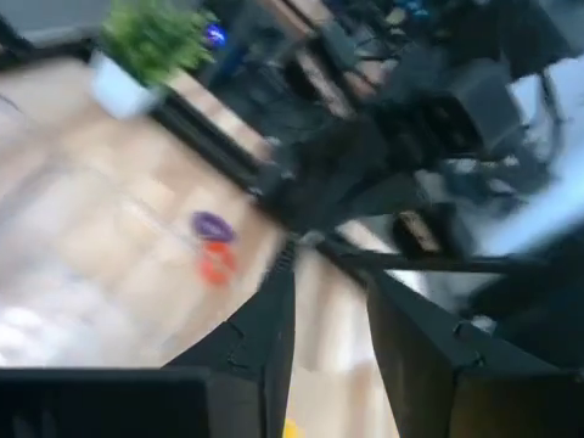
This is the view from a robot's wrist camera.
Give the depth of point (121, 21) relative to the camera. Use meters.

0.451

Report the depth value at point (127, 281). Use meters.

0.384

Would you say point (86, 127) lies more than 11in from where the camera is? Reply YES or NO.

YES

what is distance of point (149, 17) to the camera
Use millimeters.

453

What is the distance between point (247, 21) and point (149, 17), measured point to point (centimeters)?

150.0

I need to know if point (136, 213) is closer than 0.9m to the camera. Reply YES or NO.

YES

